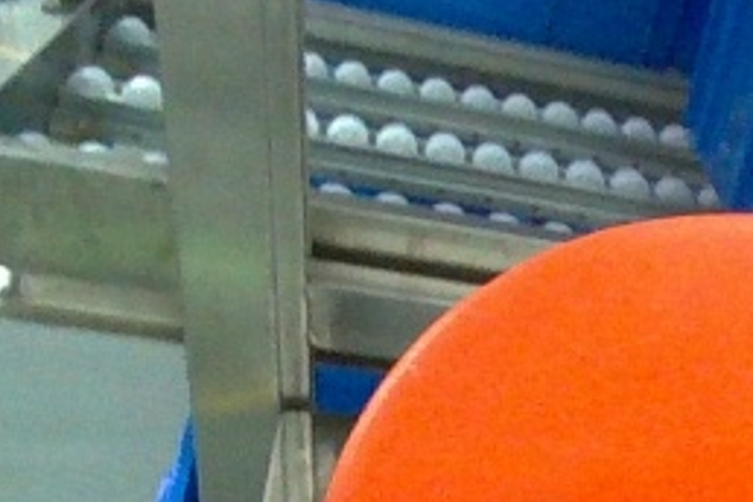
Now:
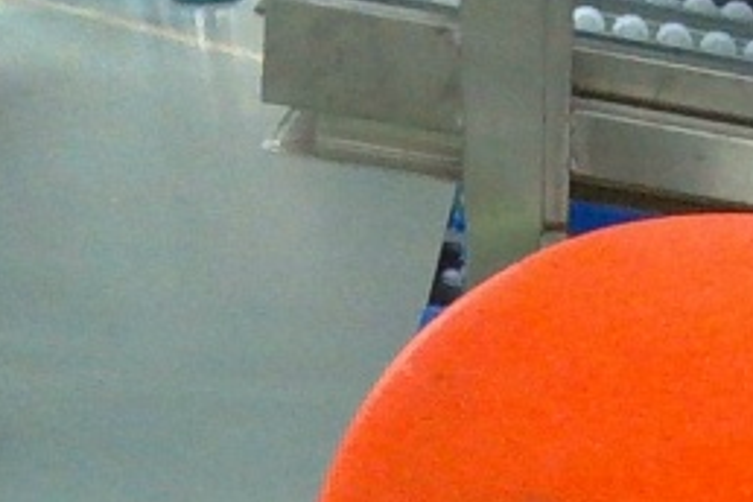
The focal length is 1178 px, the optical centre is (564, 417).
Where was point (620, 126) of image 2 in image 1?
[366, 297]
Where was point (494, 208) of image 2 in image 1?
[223, 387]
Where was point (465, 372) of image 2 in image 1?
moved
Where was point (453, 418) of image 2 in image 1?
moved
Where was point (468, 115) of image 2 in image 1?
[186, 287]
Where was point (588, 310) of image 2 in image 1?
moved
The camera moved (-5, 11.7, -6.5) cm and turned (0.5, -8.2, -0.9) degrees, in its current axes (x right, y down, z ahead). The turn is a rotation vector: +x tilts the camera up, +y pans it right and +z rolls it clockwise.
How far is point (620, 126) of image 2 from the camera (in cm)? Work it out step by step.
Match in image 1: (366, 297)
Lens distortion: small
Without the rotation = (366, 297) rotated by (-0.5, 8.2, 0.9) degrees = (538, 307)
Parallax in y = 307 − 126 = 181 px
Pixels from centre = 307 − 417 = -110 px
Depth = (focal length × move down − pixels from centre × move ahead) ÷ parallax = (1178 × 11.7 − (-110) × (-6.5)) ÷ 181 = (13782.6 − 715) ÷ 181 = 13067.6 ÷ 181 = 72.2 cm
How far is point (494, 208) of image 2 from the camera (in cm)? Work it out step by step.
Match in image 1: (223, 387)
Lens distortion: small
Without the rotation = (223, 387) rotated by (-0.5, 8.2, 0.9) degrees = (400, 394)
Parallax in y = 394 − 208 = 186 px
Pixels from centre = 394 − 417 = -23 px
Depth = (focal length × move down − pixels from centre × move ahead) ÷ parallax = (1178 × 11.7 − (-23) × (-6.5)) ÷ 186 = (13782.6 − 149.5) ÷ 186 = 13633.1 ÷ 186 = 73.3 cm
